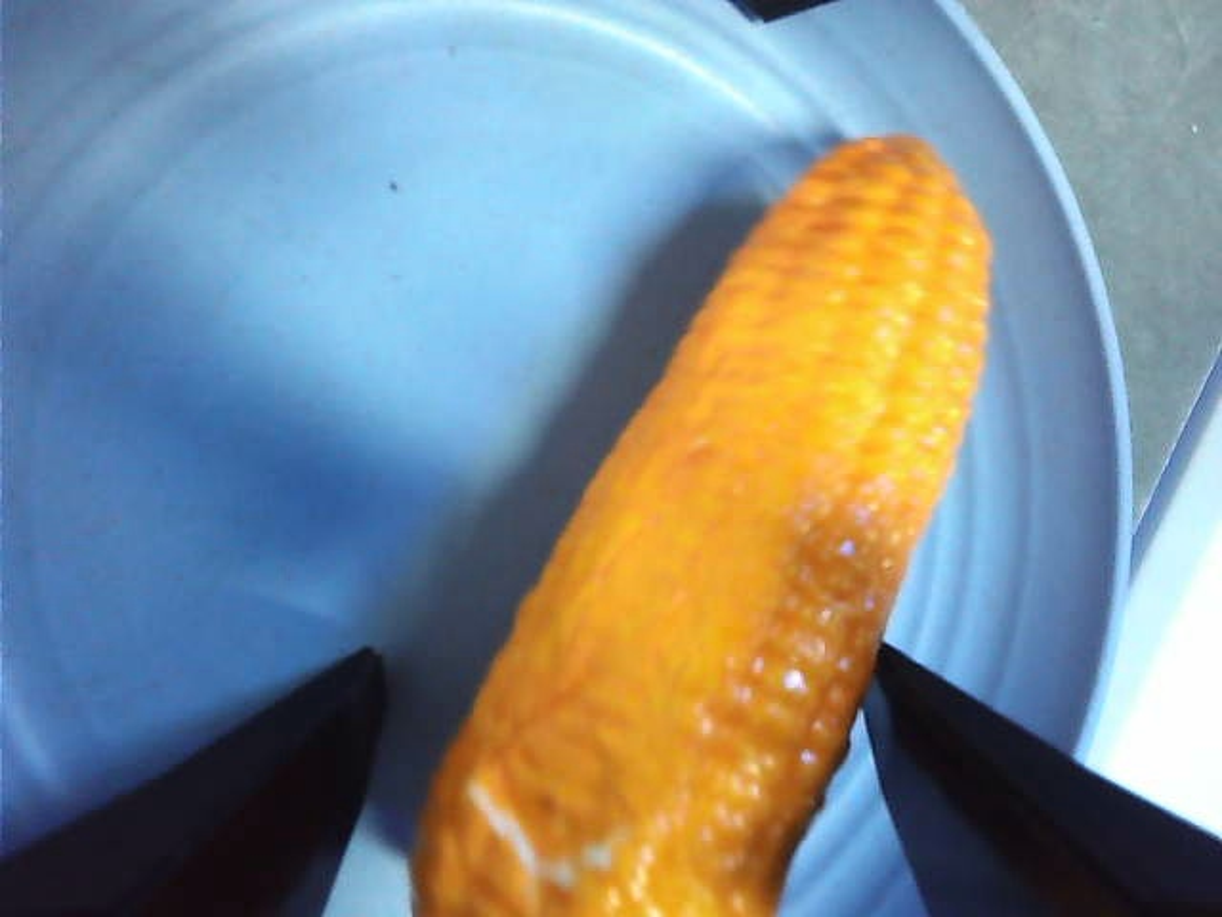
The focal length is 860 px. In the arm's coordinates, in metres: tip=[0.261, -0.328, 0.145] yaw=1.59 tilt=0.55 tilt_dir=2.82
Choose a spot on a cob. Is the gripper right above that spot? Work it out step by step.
Cob: pixel (627, 660)
Where the gripper would land: (632, 668)
Gap right in the image ≈ -0.006 m
Gap up in the image ≈ 0.003 m
Image right, in the arm's axes = (cos(yaw), sin(yaw)) = (cos(1.59), sin(1.59)) = (-0.019, 1.000)
Image up, in the arm's axes = (-sin(yaw), cos(yaw)) = (-1.000, -0.019)
Move = gap right × image right + gap up × image up = -0.006 × (-0.019, 1.000) + 0.003 × (-1.000, -0.019) = (-0.003, -0.006) m
Goal = tip + move = (0.261, -0.328) + (-0.003, -0.006) = (0.258, -0.334) m
Distance to move = √((-0.003)² + (-0.006)²) = 0.007 m
Lined up (within 0.02 m)? 0.007 < 0.02, so yes
